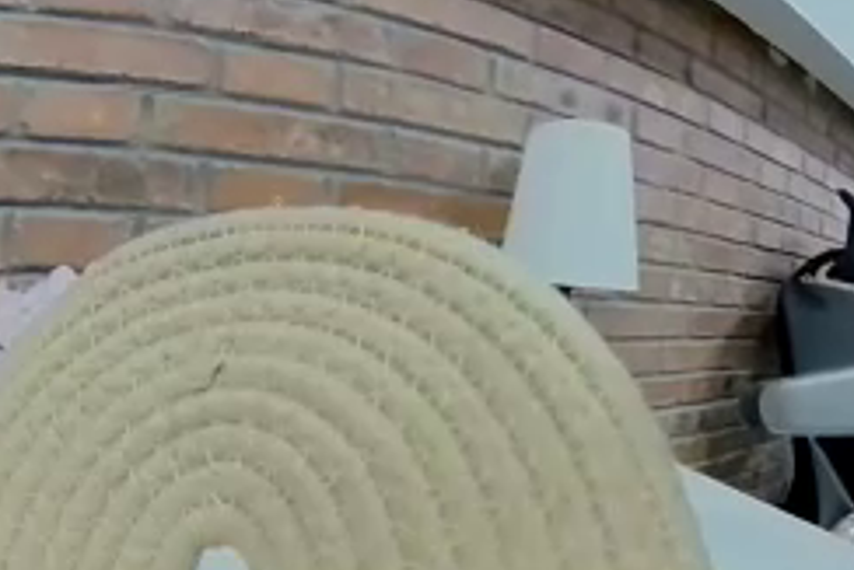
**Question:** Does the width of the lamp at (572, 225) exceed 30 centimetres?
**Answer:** no

